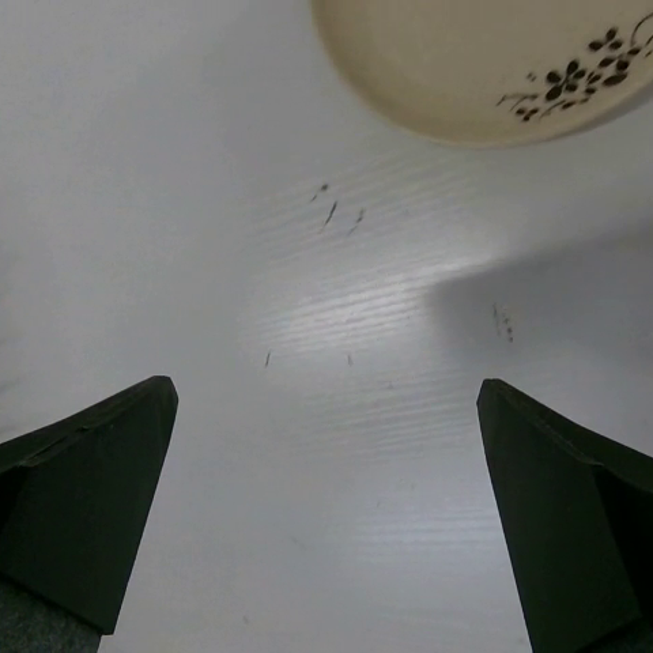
the cream plate at 483,68 side-to-side offset ... right by 56 millimeters
fingertip plane to the cream plate at 483,68 ... 116 millimeters
